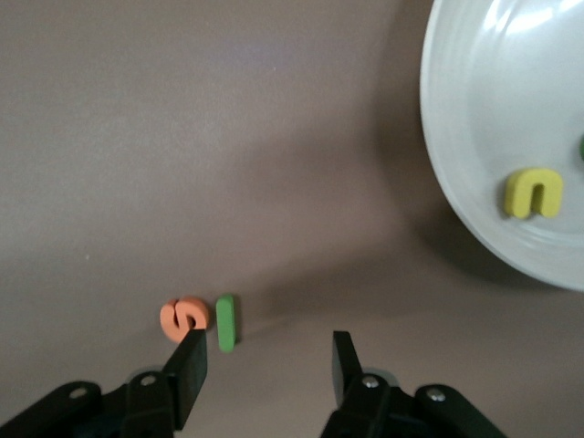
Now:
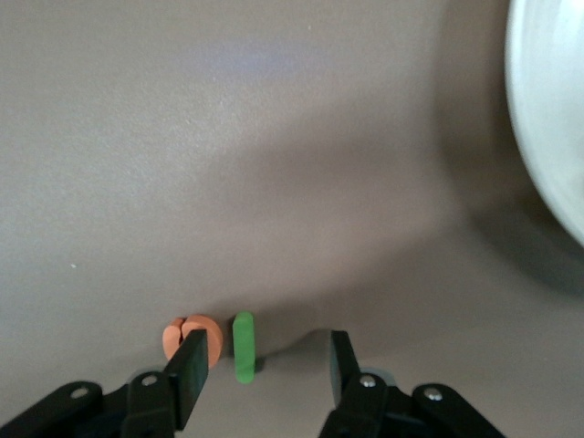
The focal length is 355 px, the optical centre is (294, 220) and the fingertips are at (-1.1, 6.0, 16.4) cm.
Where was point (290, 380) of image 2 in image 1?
[265, 349]
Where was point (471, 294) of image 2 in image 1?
[413, 283]
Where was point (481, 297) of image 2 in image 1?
[421, 286]
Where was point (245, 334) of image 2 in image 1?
[227, 311]
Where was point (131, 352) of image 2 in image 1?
[133, 330]
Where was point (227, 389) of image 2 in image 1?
[211, 357]
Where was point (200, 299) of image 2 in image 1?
[190, 284]
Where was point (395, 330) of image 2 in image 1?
[354, 313]
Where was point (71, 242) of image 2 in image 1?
[86, 237]
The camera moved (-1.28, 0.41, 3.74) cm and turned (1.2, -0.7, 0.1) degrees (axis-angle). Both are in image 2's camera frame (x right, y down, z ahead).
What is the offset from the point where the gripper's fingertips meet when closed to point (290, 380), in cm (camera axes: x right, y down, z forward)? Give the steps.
Same point in image 1: (265, 349)
Lens distortion: small
Corrected for the turn = (265, 349) rotated by (-1.2, 0.7, -0.1) degrees = (269, 357)
Parallax in y = 357 - 380 = -23 px
Pixels from centre = 357 - 220 = 137 px
Depth = (focal length * move down - pixels from centre * move ahead) / parallax = (355 * 0.41 - 137 * 3.74) / (-23) = (145.55 - 512.38) / (-23) = -366.83 / (-23) = 15.9 cm
Right of the camera = (x - centre x) * depth / focal length = (290 - 294) * 15.9 / 355 = -0.2 cm
Down from the camera = (y - centre y) * depth / focal length = (380 - 220) * 15.9 / 355 = 7.2 cm
Offset = (right, down, depth) - fingertips = (-0.2, 7.2, 15.9) - (-1.1, 6.0, 16.4) = (0.9, 1.2, -0.5) cm
Would the fingertips close on that exact spot? maybe
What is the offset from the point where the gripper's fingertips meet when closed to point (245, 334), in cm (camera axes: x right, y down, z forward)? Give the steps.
Same point in image 1: (227, 311)
Lens distortion: small
Corrected for the turn = (227, 311) rotated by (-1.2, 0.7, -0.1) degrees = (231, 319)
Parallax in y = 319 - 334 = -15 px
Pixels from centre = 319 - 220 = 99 px
Depth = (focal length * move down - pixels from centre * move ahead) / parallax = (355 * 0.41 - 99 * 3.74) / (-15) = (145.55 - 370.26) / (-15) = -224.71 / (-15) = 15.0 cm
Right of the camera = (x - centre x) * depth / focal length = (245 - 294) * 15.0 / 355 = -2.1 cm
Down from the camera = (y - centre y) * depth / focal length = (334 - 220) * 15.0 / 355 = 4.8 cm
Offset = (right, down, depth) - fingertips = (-2.1, 4.8, 15.0) - (-1.1, 6.0, 16.4) = (-1.0, -1.2, -1.4) cm
Would the fingertips close on that exact spot? maybe
